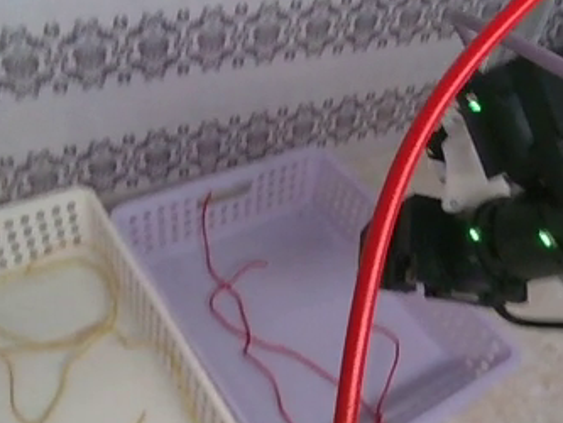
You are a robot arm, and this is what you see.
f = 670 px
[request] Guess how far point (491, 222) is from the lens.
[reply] 393 millimeters.
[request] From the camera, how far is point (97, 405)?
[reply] 595 millimeters.
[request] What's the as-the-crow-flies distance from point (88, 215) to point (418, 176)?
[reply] 425 millimeters.
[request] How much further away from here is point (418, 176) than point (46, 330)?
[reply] 229 millimeters.
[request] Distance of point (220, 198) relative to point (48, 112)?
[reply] 188 millimeters.
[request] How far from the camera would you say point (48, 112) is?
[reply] 653 millimeters.
